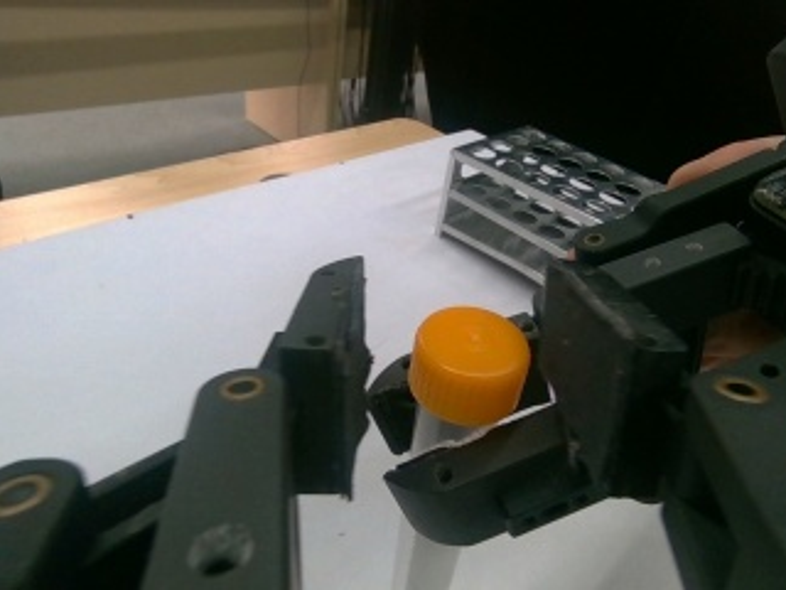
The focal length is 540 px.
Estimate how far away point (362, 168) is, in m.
0.508
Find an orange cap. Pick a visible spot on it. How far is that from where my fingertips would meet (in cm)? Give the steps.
Where the fingertips would meet: pixel (447, 304), depth ~ 11.2 cm
Orange cap: pixel (470, 362), depth ~ 9.0 cm
Forward = object depth - fingertip depth = 9.0 - 11.2 = -2.2 cm
Right of the fingertips ~ 0.2 cm
Down from the fingertips ~ 0.9 cm
Straight-line distance = sqrt(forward**2 + right**2 + down**2) = sqrt((-2.2)**2 + 0.2**2 + 0.9**2) = 2.4 cm
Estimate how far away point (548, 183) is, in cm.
36.0
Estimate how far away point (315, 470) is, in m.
0.080
